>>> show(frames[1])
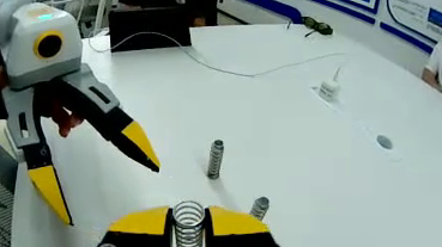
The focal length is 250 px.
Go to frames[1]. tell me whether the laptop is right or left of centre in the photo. Left
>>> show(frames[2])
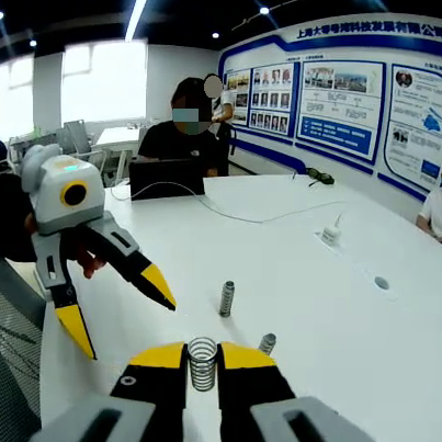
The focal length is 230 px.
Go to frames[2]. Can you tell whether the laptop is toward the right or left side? Left
